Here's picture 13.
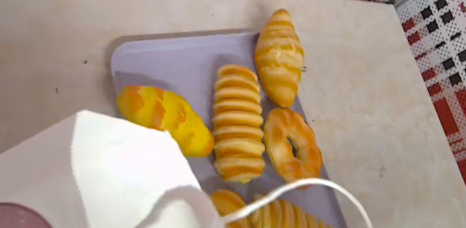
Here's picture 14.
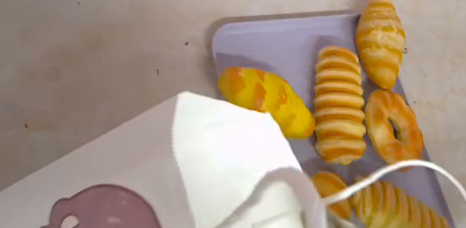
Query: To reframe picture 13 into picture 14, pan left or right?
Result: left
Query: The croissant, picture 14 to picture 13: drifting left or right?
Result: left
